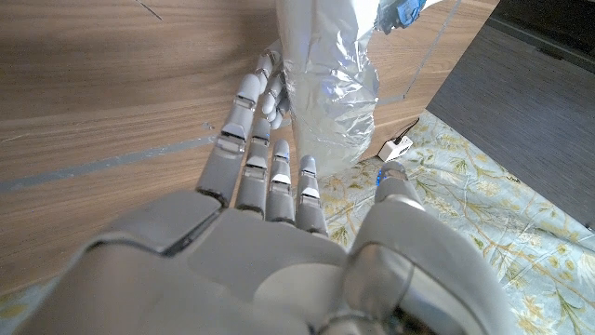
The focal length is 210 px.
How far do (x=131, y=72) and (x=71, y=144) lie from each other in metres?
0.134

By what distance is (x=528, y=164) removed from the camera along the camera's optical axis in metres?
1.480

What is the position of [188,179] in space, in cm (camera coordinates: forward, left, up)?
(44.3, 24.3, -0.9)

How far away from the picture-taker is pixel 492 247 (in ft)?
1.894

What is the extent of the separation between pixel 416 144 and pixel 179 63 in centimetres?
95.1

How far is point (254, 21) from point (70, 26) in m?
0.206

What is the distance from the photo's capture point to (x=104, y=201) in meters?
0.376

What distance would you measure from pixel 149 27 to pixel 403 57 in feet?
1.809

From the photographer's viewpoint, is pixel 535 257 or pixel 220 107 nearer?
pixel 220 107

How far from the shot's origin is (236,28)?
30.0cm

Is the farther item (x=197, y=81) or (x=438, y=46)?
(x=438, y=46)

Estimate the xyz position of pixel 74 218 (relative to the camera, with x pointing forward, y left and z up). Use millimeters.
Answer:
(367, 404, -72)

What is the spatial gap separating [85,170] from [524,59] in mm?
2308

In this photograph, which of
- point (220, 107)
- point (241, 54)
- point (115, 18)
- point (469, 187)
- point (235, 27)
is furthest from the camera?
point (469, 187)

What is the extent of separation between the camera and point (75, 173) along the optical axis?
31.9 centimetres

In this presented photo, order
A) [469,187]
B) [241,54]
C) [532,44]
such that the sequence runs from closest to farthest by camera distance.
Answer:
[241,54] → [469,187] → [532,44]

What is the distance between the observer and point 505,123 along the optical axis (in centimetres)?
154.8

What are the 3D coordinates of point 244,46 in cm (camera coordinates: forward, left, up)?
(32.2, 9.0, 18.5)

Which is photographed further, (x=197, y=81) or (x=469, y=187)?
(x=469, y=187)

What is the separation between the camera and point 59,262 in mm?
417

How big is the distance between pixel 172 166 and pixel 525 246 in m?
0.939

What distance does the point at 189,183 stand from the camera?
45.4 cm

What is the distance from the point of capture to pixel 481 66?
161.5cm
